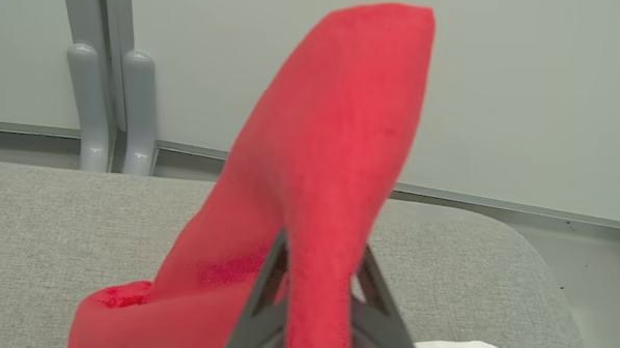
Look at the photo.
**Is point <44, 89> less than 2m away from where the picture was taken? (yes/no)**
yes

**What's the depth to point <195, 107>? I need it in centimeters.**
about 74.8cm

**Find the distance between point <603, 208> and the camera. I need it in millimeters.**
about 907mm

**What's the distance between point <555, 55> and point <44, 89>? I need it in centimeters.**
about 69.0cm

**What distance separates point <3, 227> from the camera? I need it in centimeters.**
about 34.1cm

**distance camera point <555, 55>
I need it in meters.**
about 0.670m

